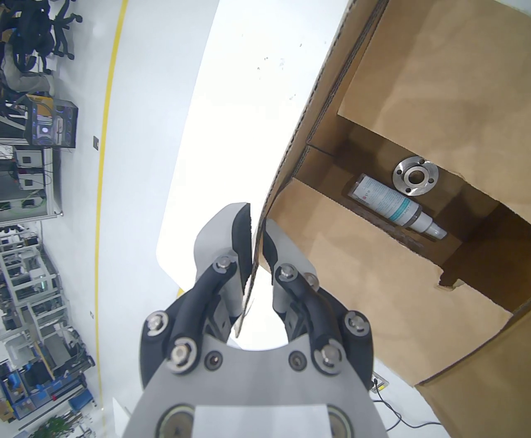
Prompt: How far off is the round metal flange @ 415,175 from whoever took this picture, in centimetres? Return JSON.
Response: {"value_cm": 27.2}

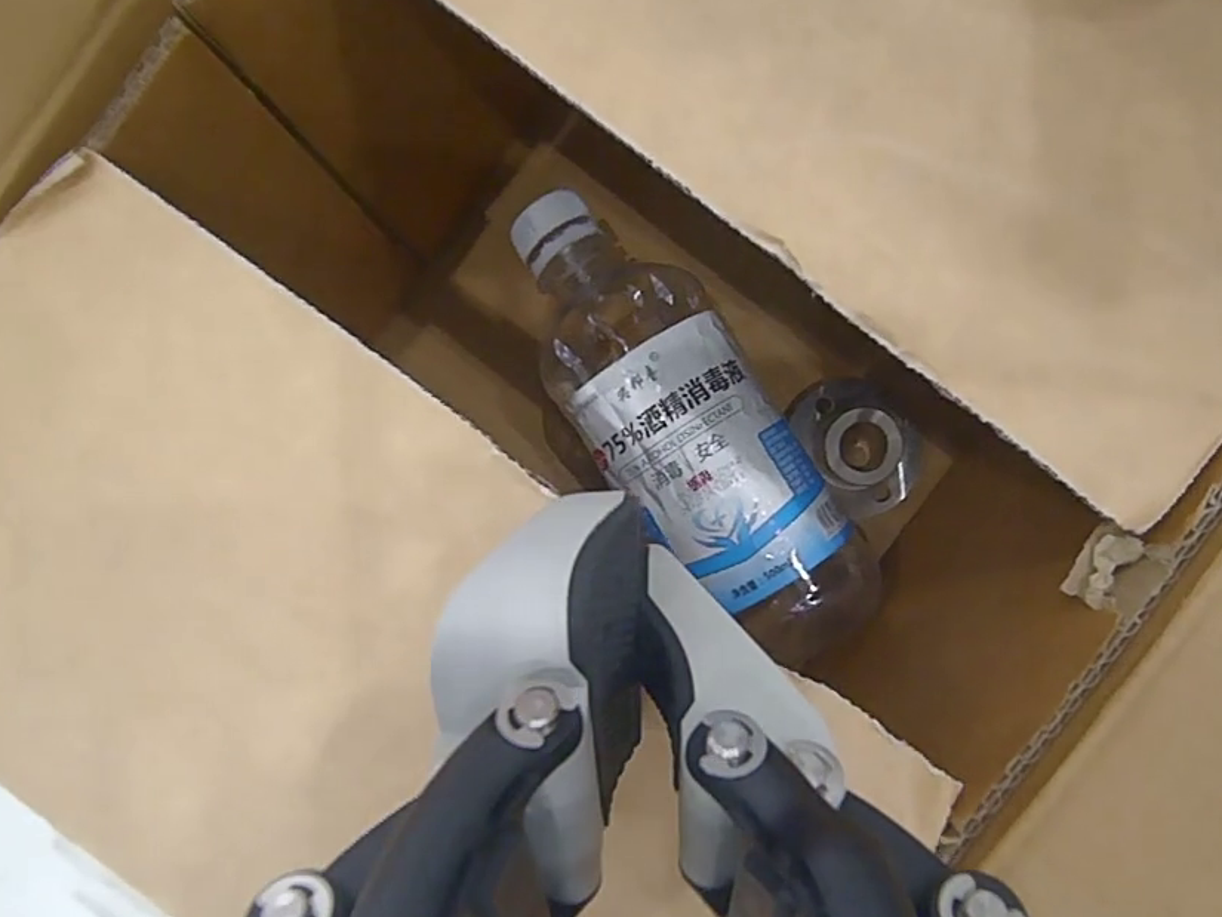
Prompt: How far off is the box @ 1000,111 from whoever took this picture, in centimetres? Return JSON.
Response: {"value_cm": 13.8}

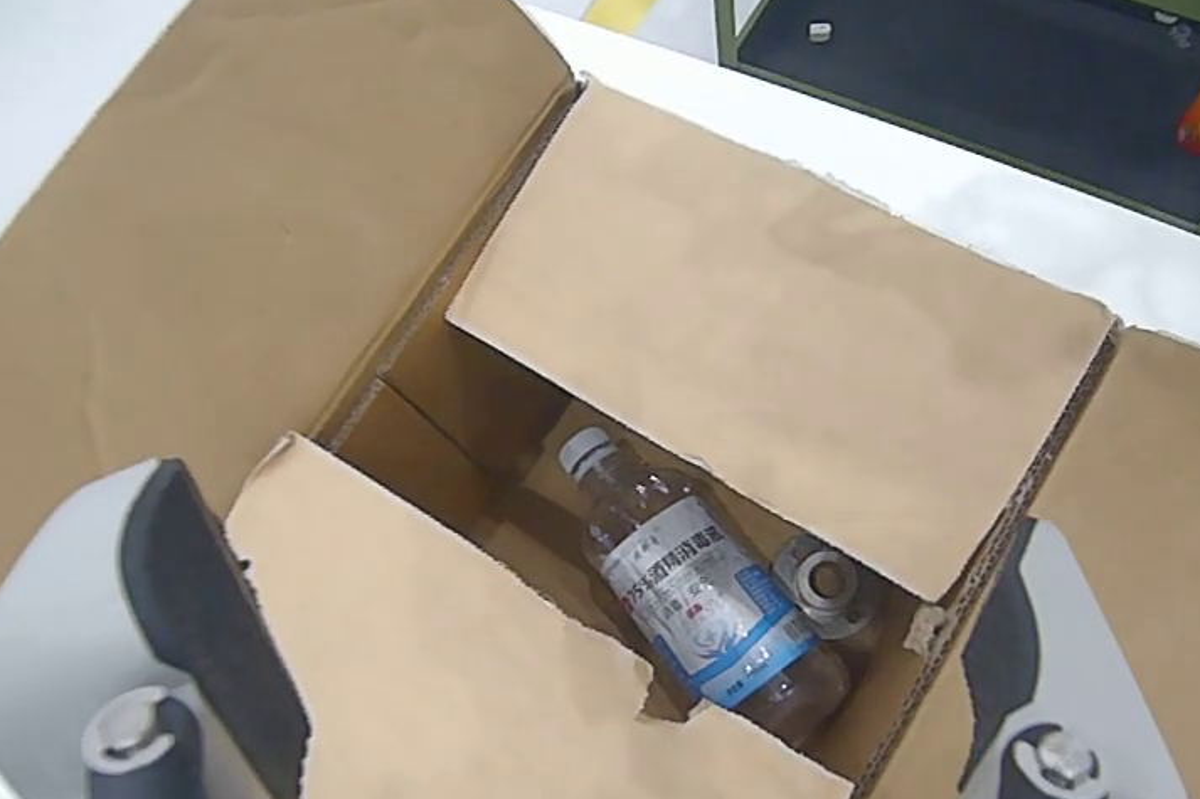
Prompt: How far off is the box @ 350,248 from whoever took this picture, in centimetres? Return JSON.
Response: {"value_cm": 31.1}

